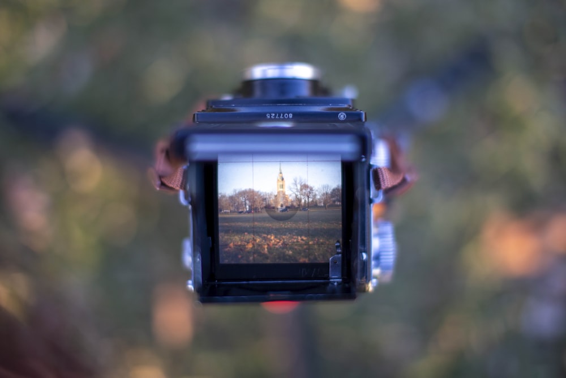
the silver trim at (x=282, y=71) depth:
27.5 cm.
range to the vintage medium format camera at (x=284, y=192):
24.8 cm.
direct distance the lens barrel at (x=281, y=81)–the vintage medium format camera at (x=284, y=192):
5.7 cm.
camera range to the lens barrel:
27.4 cm.
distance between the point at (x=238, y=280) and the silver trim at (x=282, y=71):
9.9 cm.
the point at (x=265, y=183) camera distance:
24.7 cm.
